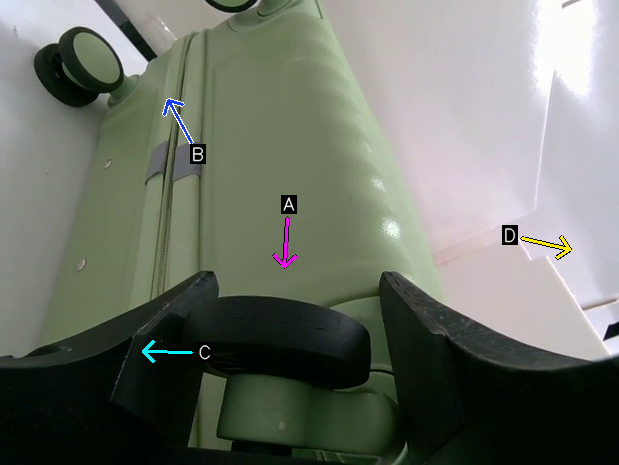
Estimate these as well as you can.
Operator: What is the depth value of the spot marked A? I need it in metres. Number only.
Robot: 0.176
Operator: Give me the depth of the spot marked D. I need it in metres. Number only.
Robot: 1.151
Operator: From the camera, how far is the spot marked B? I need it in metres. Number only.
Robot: 0.294
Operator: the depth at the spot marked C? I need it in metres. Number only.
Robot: 0.084
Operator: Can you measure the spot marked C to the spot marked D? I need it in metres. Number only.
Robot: 1.360
